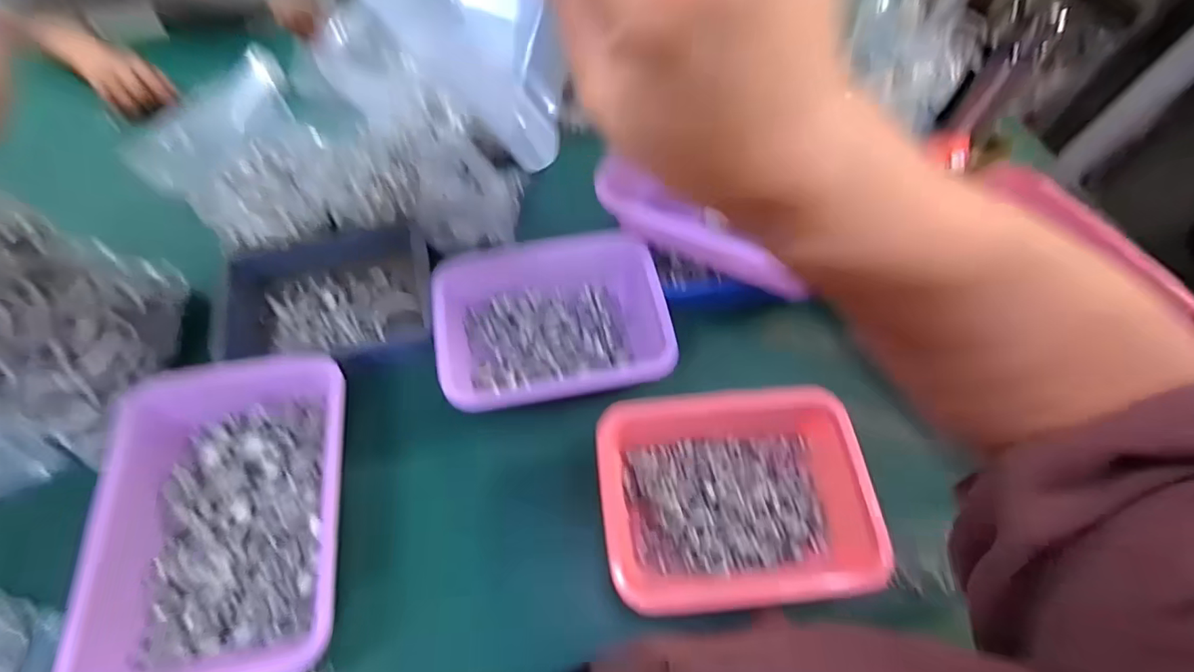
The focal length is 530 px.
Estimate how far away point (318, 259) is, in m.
0.633
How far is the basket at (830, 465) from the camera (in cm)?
55.4
